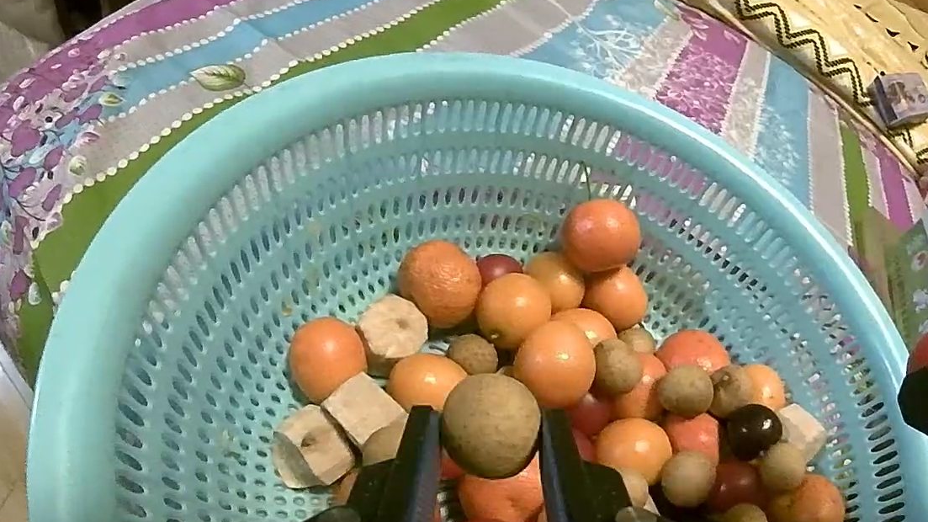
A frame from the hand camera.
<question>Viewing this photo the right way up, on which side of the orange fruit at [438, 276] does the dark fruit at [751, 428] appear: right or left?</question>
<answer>Right</answer>
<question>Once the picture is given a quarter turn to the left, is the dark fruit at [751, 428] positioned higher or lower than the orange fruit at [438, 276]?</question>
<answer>Higher</answer>
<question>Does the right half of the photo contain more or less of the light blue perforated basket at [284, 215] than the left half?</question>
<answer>Less</answer>
